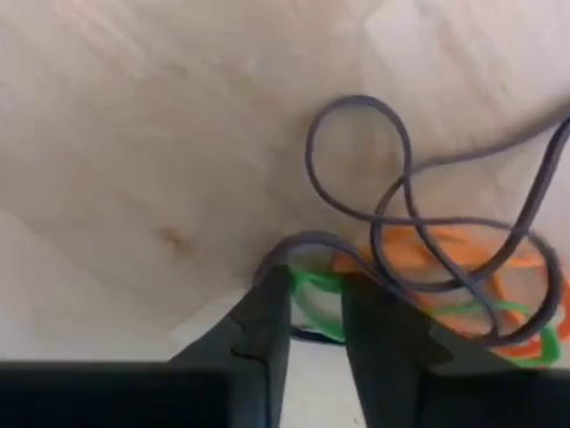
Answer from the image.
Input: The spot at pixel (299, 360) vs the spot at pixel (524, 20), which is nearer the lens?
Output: the spot at pixel (524, 20)
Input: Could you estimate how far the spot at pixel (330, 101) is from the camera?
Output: 88 millimeters
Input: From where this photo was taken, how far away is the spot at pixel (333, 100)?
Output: 87 millimeters
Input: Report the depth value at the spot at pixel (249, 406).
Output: 41 millimeters
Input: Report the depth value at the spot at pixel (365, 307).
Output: 85 millimeters
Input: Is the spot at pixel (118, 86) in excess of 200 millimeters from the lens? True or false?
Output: false
